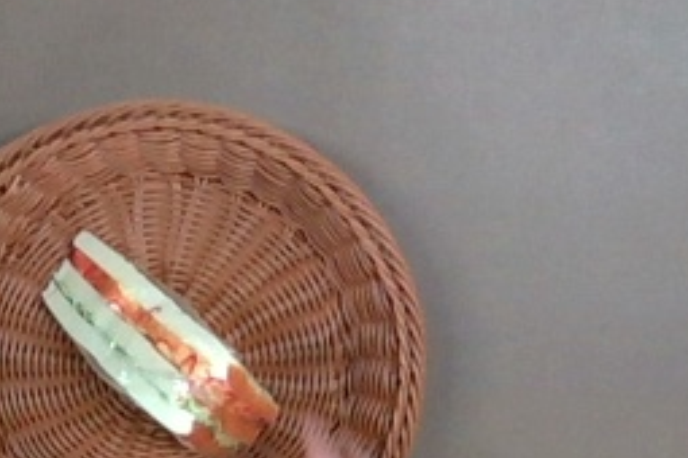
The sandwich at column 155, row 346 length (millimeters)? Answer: Looks like 143 millimeters.
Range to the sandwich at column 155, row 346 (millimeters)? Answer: Depth: 522 millimeters.
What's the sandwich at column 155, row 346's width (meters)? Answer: I'd put it at 0.051 meters.
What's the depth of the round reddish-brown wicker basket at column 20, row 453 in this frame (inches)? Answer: It's roughly 24.7 inches from the lens.
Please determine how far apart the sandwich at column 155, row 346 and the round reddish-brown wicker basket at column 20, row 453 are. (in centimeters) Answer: Estimated: 15.1 centimeters.
